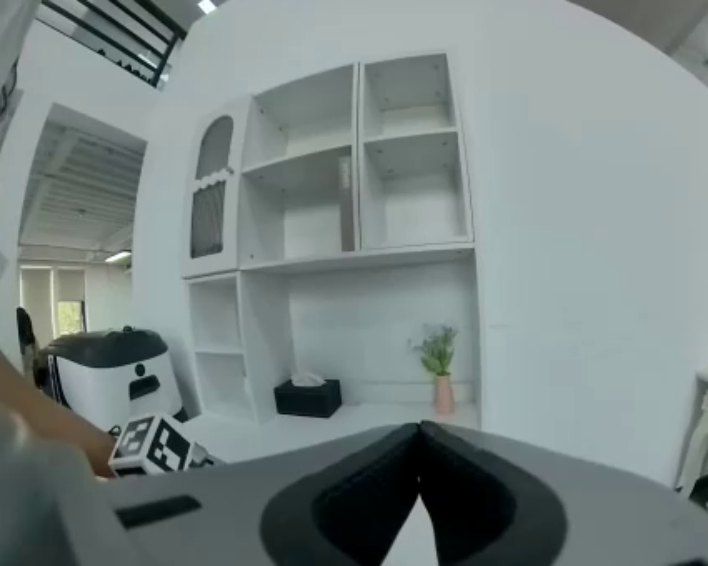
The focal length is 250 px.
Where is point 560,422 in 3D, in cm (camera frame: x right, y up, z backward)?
(71.1, -50.2, -61.6)

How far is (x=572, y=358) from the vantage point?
0.62 meters

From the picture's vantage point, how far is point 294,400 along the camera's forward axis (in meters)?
0.83

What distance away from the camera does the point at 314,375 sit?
863mm

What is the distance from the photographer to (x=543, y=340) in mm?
659

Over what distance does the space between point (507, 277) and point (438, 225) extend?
0.29m

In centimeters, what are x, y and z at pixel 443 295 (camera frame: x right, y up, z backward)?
(29.1, -3.9, -78.4)

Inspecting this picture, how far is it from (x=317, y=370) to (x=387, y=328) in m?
0.33

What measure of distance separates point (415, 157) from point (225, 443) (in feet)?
3.35

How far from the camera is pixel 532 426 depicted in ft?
2.15

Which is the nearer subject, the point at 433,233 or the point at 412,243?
the point at 412,243

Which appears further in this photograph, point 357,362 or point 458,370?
point 357,362

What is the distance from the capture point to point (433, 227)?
31.92 inches

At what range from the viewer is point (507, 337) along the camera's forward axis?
2.320ft

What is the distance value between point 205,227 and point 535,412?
4.304ft

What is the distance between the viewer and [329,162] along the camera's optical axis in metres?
0.76

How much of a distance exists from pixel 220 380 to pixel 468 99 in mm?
1432

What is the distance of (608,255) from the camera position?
0.57 metres

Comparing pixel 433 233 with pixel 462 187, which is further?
pixel 433 233

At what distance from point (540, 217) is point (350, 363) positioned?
84.3 cm

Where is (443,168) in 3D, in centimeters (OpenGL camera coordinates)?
(28.3, 38.8, -76.8)
